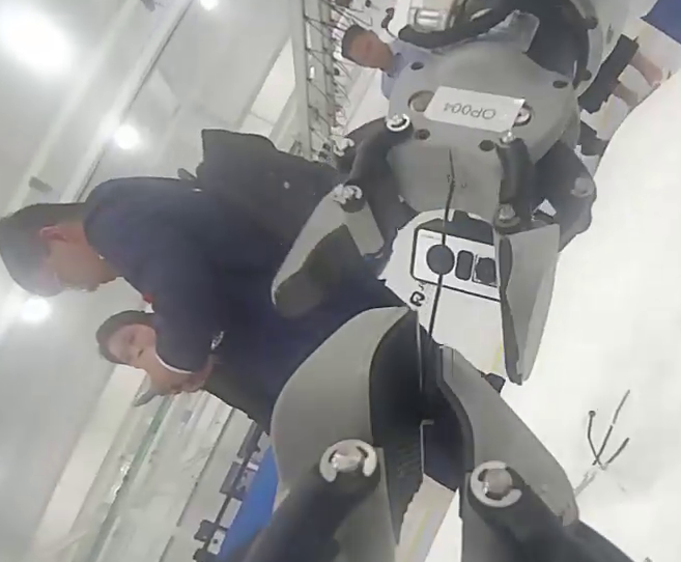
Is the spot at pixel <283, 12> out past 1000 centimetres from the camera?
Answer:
No.
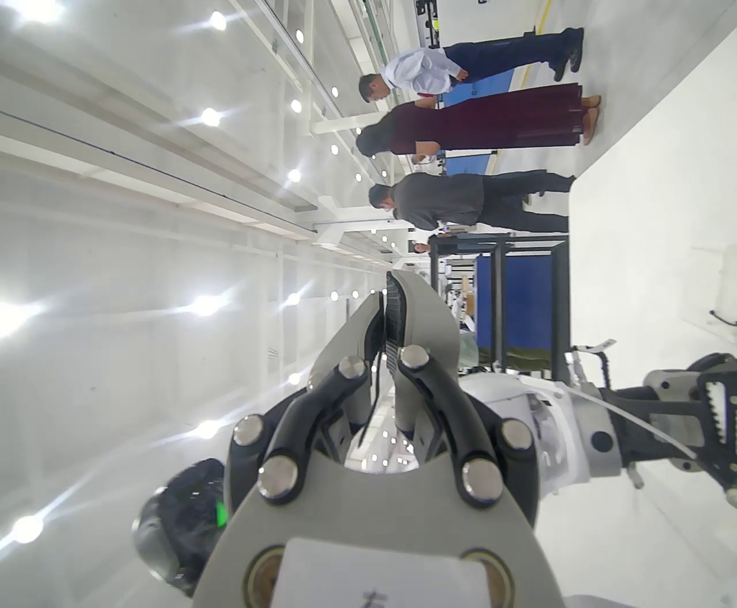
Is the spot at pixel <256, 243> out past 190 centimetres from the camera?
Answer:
Yes.
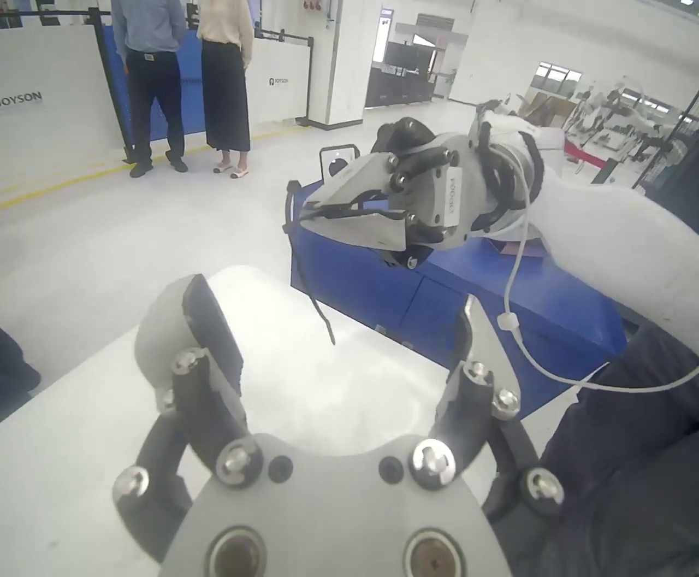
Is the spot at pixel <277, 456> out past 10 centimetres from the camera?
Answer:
No.
